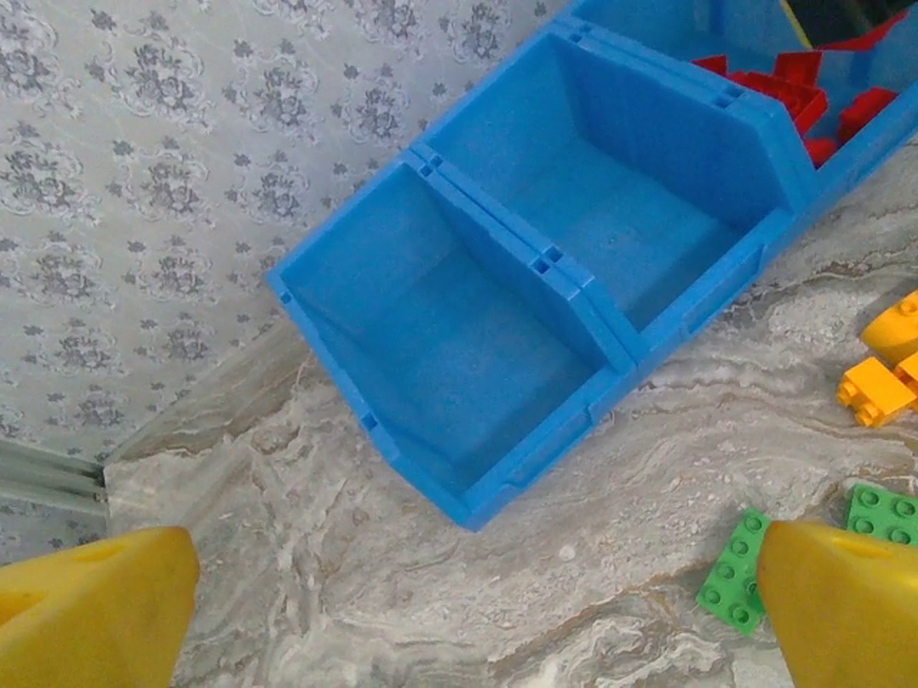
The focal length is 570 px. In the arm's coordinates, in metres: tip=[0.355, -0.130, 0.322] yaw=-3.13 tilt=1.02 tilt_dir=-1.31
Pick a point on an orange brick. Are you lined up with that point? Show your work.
Orange brick: pixel (890, 380)
Spot straight below the gripper: (663, 636)
Gap right in the image ~ 0.150 m
Gap up in the image ~ 0.126 m
Image right, in the arm's axes = (cos(yaw), sin(yaw)) = (cos(-3.13), sin(-3.13)) = (-1.000, -0.012)
Image up, in the arm's axes = (-sin(yaw), cos(yaw)) = (0.012, -1.000)
Move = gap right * image right + gap up * image up = 0.150 * (-1.000, -0.012) + 0.126 * (0.012, -1.000) = (-0.148, -0.128) m
New position = tip + move = (0.355, -0.130) + (-0.148, -0.128) = (0.207, -0.258) m
Distance to move = sqrt((-0.148)**2 + (-0.128)**2) = 0.196 m
Lined up (within 0.02 m)? 0.196 >= 0.02, so no
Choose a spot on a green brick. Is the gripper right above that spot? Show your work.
Green brick: pixel (739, 572)
Spot straight below the gripper: (663, 636)
Gap right in the image ~ 0.049 m
Gap up in the image ~ 0.030 m
Image right, in the arm's axes = (cos(yaw), sin(yaw)) = (cos(-3.13), sin(-3.13)) = (-1.000, -0.012)
Image up, in the arm's axes = (-sin(yaw), cos(yaw)) = (0.012, -1.000)
Move = gap right * image right + gap up * image up = 0.049 * (-1.000, -0.012) + 0.030 * (0.012, -1.000) = (-0.049, -0.031) m
New position = tip + move = (0.355, -0.130) + (-0.049, -0.031) = (0.306, -0.161) m
Distance to move = sqrt((-0.049)**2 + (-0.031)**2) = 0.058 m
Lined up (within 0.02 m)? 0.058 >= 0.02, so no
